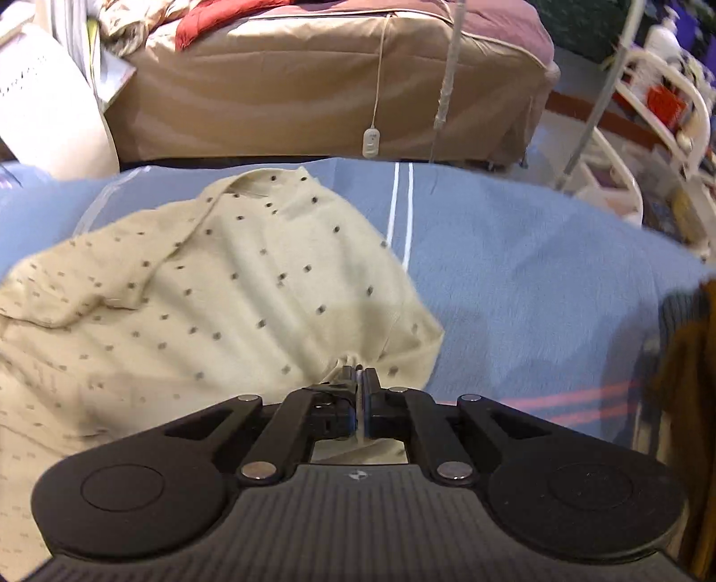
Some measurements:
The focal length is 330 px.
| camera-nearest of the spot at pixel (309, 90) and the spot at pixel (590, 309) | the spot at pixel (590, 309) |
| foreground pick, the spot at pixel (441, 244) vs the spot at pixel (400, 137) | the spot at pixel (441, 244) |
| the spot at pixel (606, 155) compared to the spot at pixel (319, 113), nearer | the spot at pixel (606, 155) |
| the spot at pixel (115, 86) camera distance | 64 centimetres |
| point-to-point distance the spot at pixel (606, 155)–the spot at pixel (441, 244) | 70 centimetres |
